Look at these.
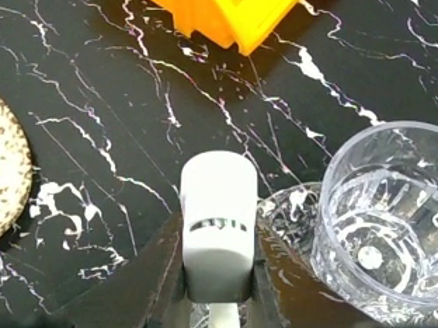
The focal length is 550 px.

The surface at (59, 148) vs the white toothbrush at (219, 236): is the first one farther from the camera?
Yes
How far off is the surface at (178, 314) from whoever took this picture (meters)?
0.108 m
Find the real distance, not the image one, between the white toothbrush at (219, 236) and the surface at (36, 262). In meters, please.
0.248 m
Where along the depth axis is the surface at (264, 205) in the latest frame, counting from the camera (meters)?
0.330 m
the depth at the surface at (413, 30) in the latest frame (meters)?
0.388 m
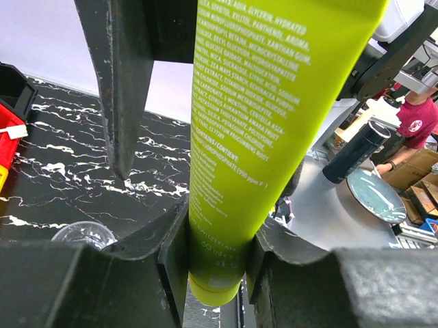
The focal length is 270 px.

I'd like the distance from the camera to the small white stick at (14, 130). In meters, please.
0.482 m
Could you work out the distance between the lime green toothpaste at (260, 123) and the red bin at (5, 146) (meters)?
0.560 m
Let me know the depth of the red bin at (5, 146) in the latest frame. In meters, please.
0.466 m
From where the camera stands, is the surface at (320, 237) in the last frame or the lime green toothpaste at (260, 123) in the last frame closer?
The lime green toothpaste at (260, 123) in the last frame
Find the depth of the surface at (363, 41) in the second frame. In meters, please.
0.049 m
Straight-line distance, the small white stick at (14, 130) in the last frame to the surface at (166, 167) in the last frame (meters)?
0.299 m
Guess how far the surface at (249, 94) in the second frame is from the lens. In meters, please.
0.062 m
